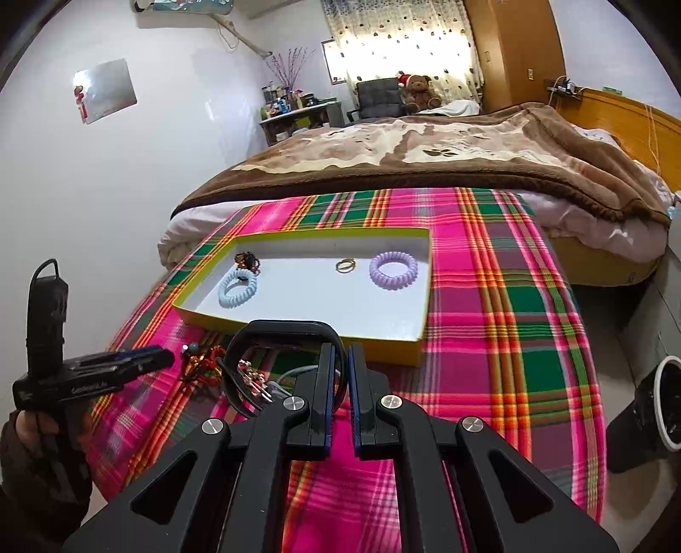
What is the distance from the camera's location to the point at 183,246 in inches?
30.73

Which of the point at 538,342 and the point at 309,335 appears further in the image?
the point at 538,342

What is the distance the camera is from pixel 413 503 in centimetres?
4.1

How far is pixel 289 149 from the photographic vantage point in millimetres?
1173

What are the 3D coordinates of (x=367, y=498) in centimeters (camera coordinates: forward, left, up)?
(12.3, -1.8, -13.2)

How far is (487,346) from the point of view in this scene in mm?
185

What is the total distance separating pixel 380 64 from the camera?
1881 millimetres

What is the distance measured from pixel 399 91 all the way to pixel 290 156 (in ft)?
5.720

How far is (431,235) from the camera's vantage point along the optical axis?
0.850 ft

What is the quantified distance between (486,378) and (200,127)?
2.190 m

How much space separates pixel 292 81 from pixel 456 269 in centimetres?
295.6

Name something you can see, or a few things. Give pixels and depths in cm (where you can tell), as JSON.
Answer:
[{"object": "thin black hoop-shaped bangle", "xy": [281, 330]}, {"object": "pale blue spiral hair tie", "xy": [237, 289]}, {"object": "white floor", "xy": [355, 306], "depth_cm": 25.3}, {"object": "lilac spiral hair tie", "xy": [393, 270]}, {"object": "small dark brown ornament", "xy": [247, 260], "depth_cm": 33.4}, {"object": "gold ring", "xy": [345, 265]}]

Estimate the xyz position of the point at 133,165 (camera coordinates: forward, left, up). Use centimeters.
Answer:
(107.6, 122.0, 71.3)

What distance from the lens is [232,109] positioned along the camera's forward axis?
1804 millimetres

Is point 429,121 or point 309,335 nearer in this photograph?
point 309,335

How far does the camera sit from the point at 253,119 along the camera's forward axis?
2099 millimetres

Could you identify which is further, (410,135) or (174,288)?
(410,135)

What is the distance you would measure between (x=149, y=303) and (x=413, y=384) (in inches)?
15.96
